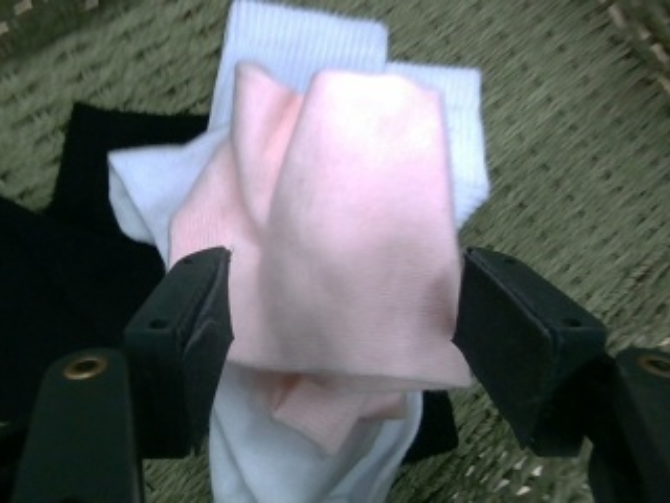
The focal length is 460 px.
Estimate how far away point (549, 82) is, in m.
0.229
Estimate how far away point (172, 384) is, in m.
0.069
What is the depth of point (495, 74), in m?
0.224
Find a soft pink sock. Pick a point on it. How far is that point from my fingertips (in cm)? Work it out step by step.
Where the fingertips would meet: pixel (340, 281), depth ≈ 11.4 cm
Soft pink sock: pixel (321, 195), depth ≈ 11.6 cm
Ahead = object depth - fingertip depth = 11.6 - 11.4 = 0.2 cm
Right of the fingertips ≈ -0.5 cm
Down from the fingertips ≈ -2.2 cm
Distance = √(ahead² + right² + down²) = √(0.2² + (-0.5)² + (-2.2)²) = 2.3 cm
